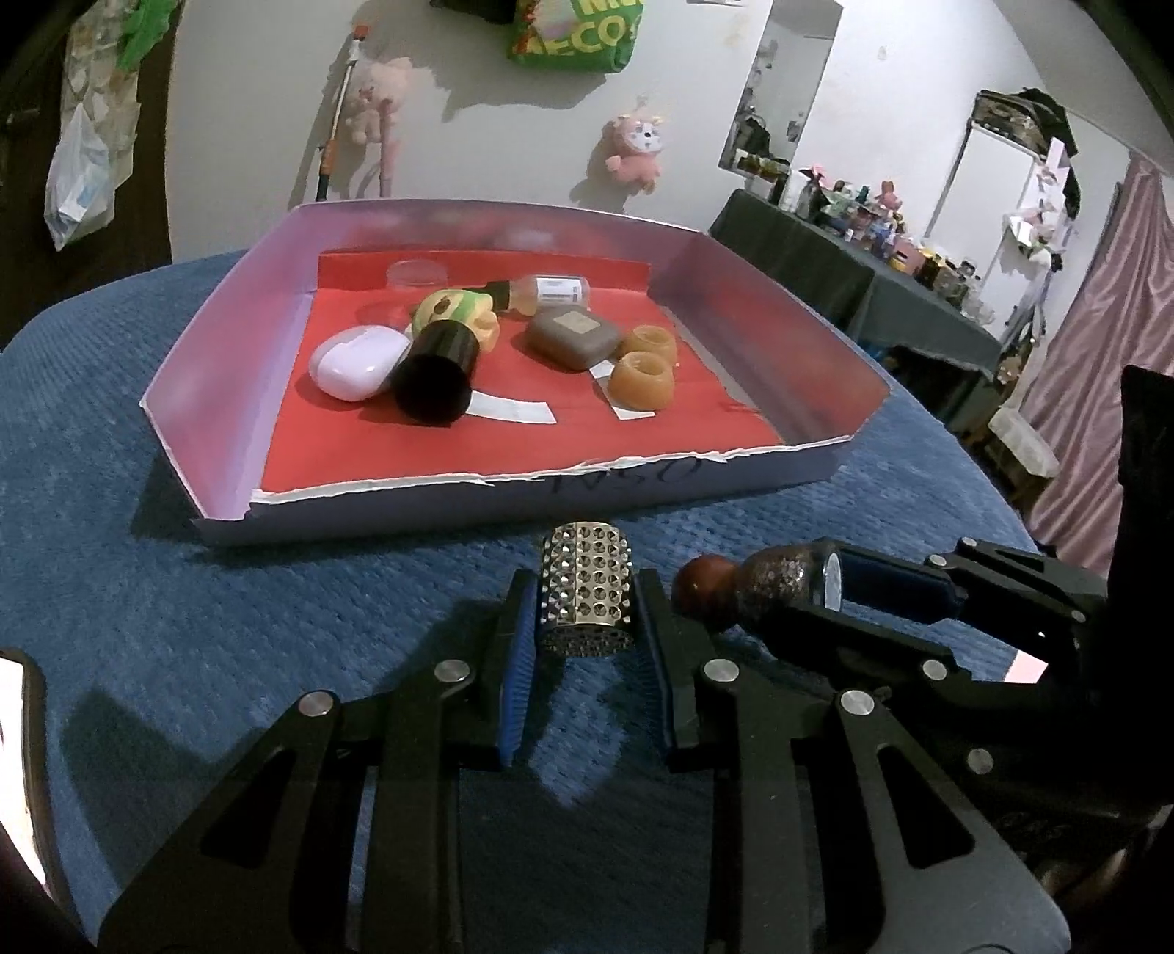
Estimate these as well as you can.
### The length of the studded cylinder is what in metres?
0.04

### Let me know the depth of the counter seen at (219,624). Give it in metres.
0.11

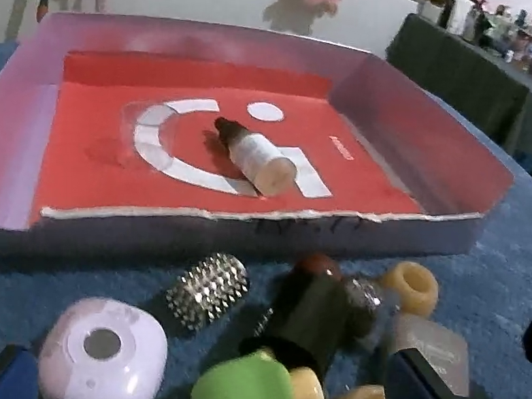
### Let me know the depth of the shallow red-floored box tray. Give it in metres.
0.24

